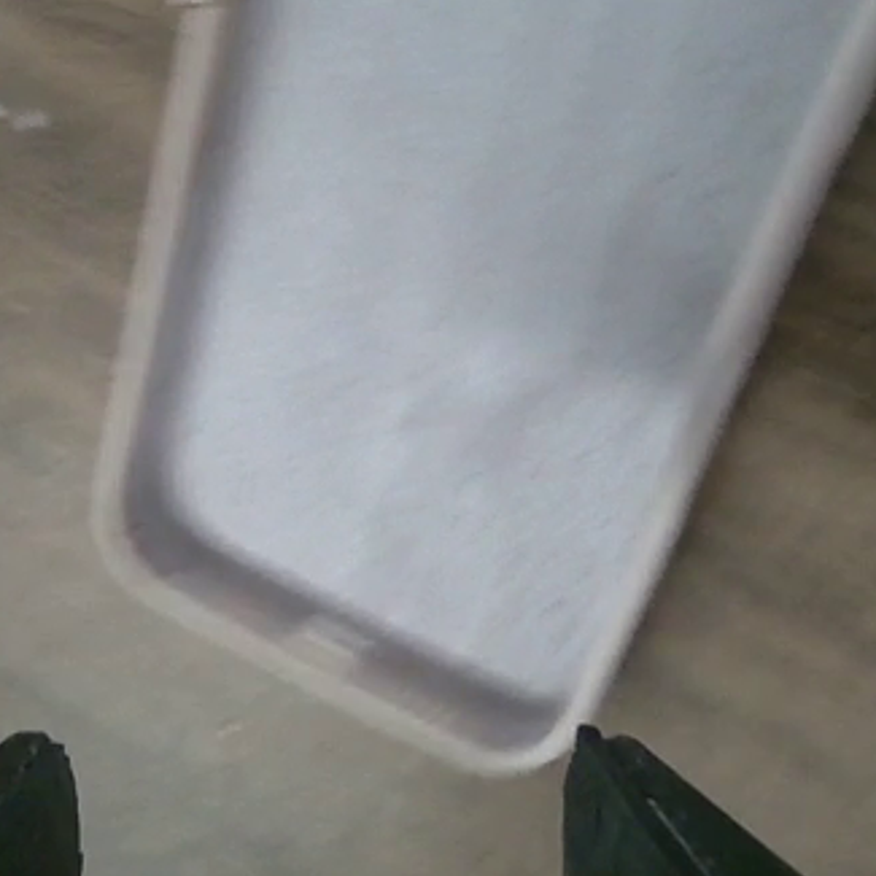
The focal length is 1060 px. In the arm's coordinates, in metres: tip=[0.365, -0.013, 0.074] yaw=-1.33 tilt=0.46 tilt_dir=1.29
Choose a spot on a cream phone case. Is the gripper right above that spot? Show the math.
Cream phone case: at (499, 284)
Spot straight below the gripper: (478, 593)
Gap right in the picture ≈ 0.002 m
Gap up in the picture ≈ 0.042 m
Picture right, in the arm's axes = (cos(yaw), sin(yaw)) = (cos(-1.33), sin(-1.33)) = (0.238, -0.971)
Picture up, in the arm's axes = (-sin(yaw), cos(yaw)) = (0.971, 0.238)
Move = gap right * picture right + gap up * picture up = 0.002 * (0.238, -0.971) + 0.042 * (0.971, 0.238) = (0.041, 0.008) m
Goal = tip + move = (0.365, -0.013) + (0.041, 0.008) = (0.406, -0.005) m
Distance to move = sqrt(0.041^2 + 0.008^2) = 0.042 m
Lined up (within 0.02 m)? 0.042 >= 0.02, so no
